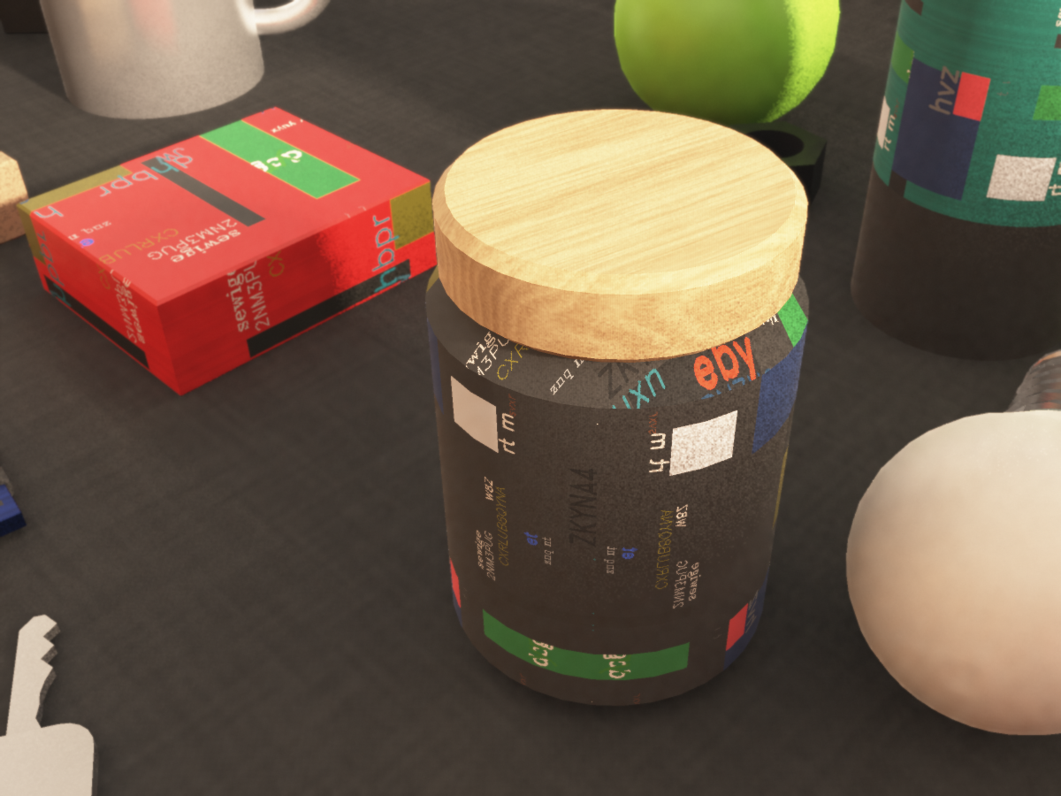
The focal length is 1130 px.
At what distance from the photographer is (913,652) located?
18.7 cm

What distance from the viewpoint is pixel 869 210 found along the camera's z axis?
0.304 metres

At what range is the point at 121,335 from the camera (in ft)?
0.993

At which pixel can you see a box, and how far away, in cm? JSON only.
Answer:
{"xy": [230, 243], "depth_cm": 29.6}

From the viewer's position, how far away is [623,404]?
0.164 metres

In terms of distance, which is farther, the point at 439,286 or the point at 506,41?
the point at 506,41

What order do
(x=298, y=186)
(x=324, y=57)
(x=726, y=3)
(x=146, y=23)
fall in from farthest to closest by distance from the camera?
1. (x=324, y=57)
2. (x=146, y=23)
3. (x=726, y=3)
4. (x=298, y=186)

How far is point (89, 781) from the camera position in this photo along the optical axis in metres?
0.199

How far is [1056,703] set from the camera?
17.9cm

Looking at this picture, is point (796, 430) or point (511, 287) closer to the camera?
point (511, 287)

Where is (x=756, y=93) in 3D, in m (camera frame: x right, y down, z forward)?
(0.075, -0.101, 0.374)

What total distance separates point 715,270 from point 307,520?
0.434 feet

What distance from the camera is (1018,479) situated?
0.592 ft

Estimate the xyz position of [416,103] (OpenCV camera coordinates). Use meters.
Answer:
(-0.044, -0.113, 0.435)

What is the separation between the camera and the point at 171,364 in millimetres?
285

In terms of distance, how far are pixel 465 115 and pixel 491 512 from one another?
26.9 centimetres

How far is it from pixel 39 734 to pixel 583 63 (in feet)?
1.125

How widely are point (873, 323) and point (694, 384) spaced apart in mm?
163
